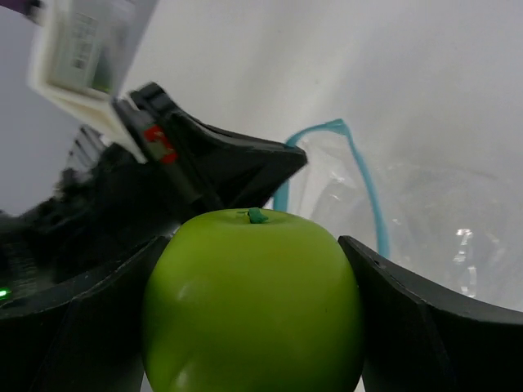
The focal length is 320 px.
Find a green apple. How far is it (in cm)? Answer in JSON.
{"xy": [253, 306], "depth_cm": 8.3}
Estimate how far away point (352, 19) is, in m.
0.326
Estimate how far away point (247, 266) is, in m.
0.089
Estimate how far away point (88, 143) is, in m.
0.625
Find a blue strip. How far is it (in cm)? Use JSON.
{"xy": [338, 126], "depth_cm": 32.8}
